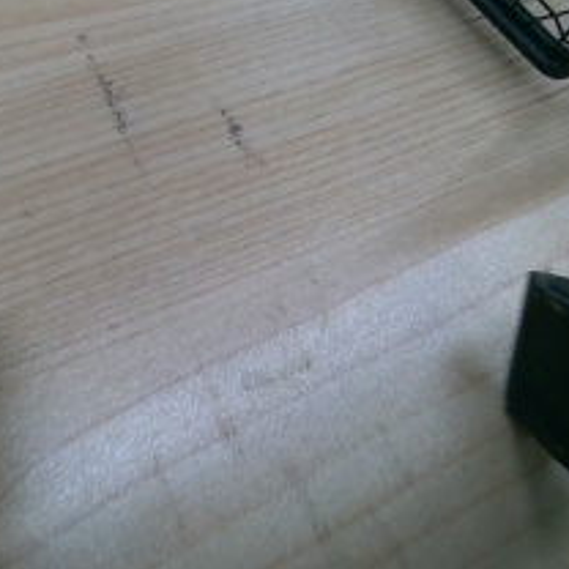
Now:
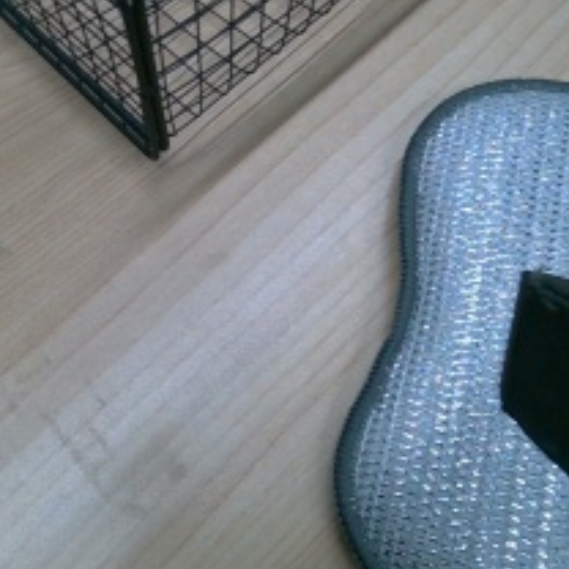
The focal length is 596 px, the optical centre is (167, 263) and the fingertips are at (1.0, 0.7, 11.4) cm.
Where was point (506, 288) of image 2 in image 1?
out of view
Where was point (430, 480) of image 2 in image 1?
out of view
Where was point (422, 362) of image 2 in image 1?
out of view
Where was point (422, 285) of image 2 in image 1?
out of view
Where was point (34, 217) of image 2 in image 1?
[312, 118]
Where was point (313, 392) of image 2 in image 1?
out of view
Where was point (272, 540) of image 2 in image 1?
out of view
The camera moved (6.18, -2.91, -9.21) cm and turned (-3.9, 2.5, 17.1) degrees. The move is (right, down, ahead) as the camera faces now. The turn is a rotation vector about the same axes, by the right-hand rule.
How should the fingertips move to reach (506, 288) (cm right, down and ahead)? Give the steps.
Same point in image 1: out of view, so can't triangulate
Depth ≈ 17.5 cm
Right of the camera = (x - centre x) · depth / focal length = (506 - 167) · 17.5 / 596 = 10.0 cm
Down from the camera = (y - centre y) · depth / focal length = (288 - 263) · 17.5 / 596 = 0.7 cm
Offset = (right, down, depth) - fingertips = (10.0, 0.7, 17.5) - (1.0, 0.7, 11.4) = (9.0, 0.0, 6.1) cm
Would the fingertips close on that exact spot? no
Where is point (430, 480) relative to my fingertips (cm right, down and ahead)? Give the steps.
Same point in image 1: out of view, so can't triangulate
Depth ≈ 15.9 cm
Right of the camera = (x - centre x) · depth / focal length = (430 - 167) · 15.9 / 596 = 7.0 cm
Down from the camera = (y - centre y) · depth / focal length = (480 - 263) · 15.9 / 596 = 5.8 cm
Offset = (right, down, depth) - fingertips = (7.0, 5.8, 15.9) - (1.0, 0.7, 11.4) = (6.0, 5.1, 4.5) cm
Would the fingertips close on that exact spot? no
